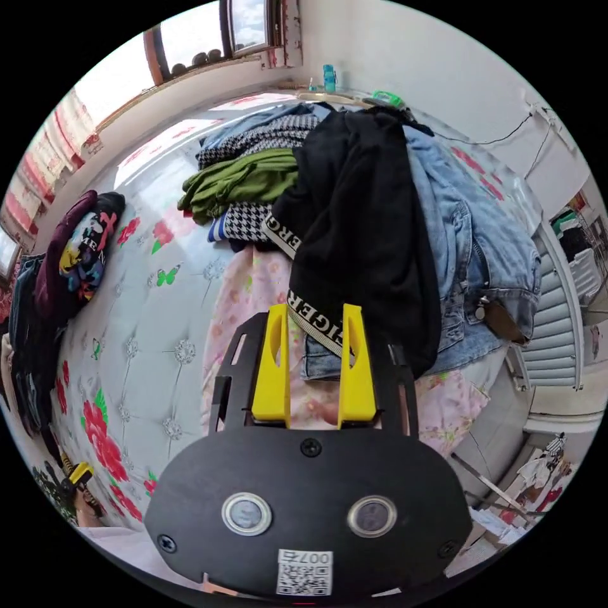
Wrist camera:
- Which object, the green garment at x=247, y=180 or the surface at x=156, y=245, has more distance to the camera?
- The surface at x=156, y=245.
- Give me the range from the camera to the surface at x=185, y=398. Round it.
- About 18 centimeters.
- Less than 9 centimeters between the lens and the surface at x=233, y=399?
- Yes.
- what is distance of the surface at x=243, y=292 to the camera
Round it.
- About 20 centimeters.
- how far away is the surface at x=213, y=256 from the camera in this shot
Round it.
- About 23 centimeters.
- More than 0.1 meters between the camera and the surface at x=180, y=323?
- Yes.
